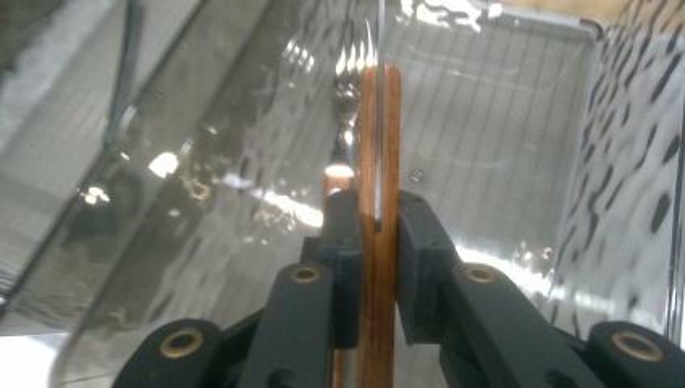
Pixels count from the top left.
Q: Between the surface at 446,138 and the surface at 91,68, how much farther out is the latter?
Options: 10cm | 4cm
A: 4cm
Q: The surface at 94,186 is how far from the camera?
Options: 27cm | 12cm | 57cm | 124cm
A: 12cm
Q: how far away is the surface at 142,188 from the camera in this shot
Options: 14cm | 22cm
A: 14cm
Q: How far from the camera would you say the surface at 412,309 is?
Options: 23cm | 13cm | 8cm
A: 8cm
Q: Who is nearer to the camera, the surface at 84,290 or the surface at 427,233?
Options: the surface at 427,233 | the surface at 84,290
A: the surface at 427,233
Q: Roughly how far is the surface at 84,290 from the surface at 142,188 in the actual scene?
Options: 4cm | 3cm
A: 4cm
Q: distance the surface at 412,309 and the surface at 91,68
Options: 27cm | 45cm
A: 27cm
